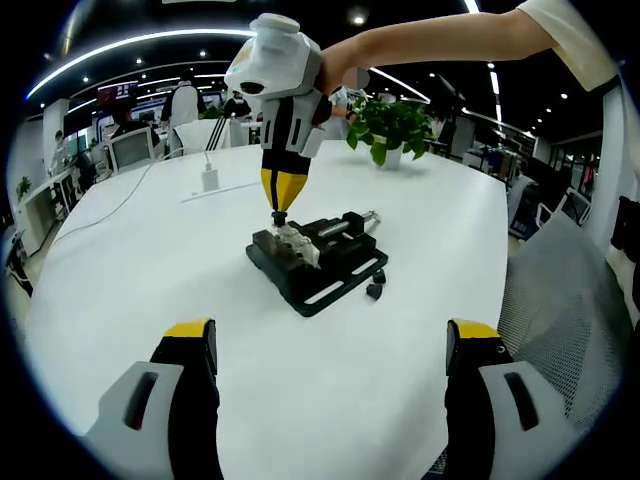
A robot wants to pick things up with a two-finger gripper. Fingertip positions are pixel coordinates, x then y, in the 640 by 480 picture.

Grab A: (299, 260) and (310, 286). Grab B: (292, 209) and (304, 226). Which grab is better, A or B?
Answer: B

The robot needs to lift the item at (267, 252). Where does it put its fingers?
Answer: [[299, 208], [312, 225]]

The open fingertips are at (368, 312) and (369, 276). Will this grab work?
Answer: No

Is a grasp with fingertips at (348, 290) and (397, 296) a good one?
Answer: Yes

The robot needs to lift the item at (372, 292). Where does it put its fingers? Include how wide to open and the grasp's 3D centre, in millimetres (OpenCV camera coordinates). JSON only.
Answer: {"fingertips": [[354, 288], [392, 296]], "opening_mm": 44, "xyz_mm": [52, 67, 226]}

